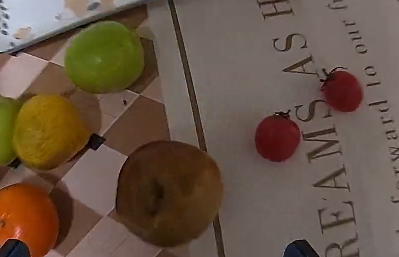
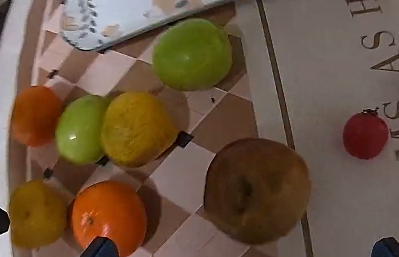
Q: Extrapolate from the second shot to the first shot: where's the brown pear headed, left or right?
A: left
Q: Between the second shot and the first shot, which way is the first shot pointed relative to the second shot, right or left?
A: right
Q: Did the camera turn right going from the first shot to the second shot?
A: no
